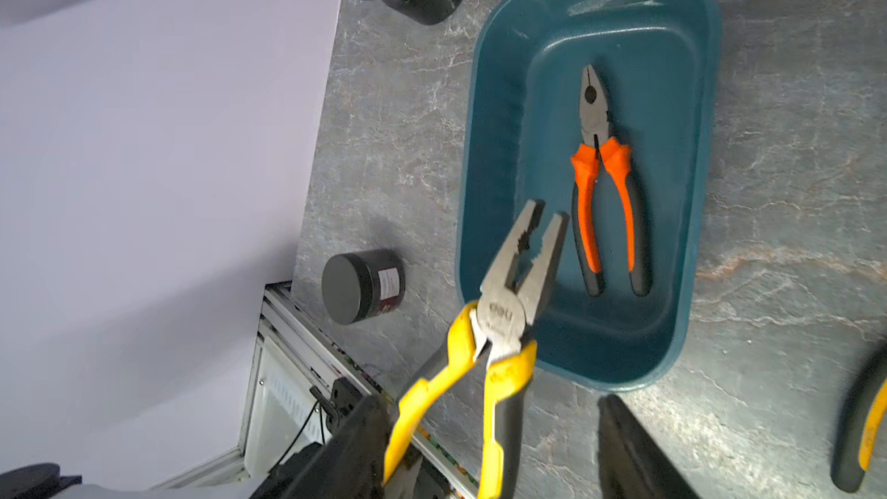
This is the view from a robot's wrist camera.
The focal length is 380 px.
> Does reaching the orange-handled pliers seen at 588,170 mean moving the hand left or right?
Right.
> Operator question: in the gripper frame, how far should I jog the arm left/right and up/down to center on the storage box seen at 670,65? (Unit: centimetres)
Right 12.7 cm / up 4.8 cm.
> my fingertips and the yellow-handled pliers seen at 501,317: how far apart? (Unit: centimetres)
5.8 cm.
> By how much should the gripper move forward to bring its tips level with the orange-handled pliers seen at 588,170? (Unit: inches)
8.1 in.
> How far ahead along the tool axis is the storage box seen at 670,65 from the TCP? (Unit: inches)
8.6 in.
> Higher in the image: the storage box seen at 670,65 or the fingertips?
The storage box seen at 670,65.
